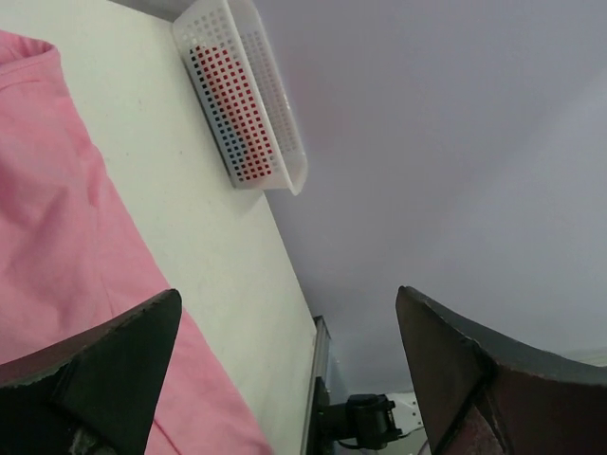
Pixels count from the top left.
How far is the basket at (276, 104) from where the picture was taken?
~30.5 inches
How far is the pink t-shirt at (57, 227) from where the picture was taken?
~10.1 inches
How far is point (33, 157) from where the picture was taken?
~9.8 inches
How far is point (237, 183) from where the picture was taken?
~24.6 inches
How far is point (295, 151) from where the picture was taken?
~31.7 inches
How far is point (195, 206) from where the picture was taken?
~19.2 inches
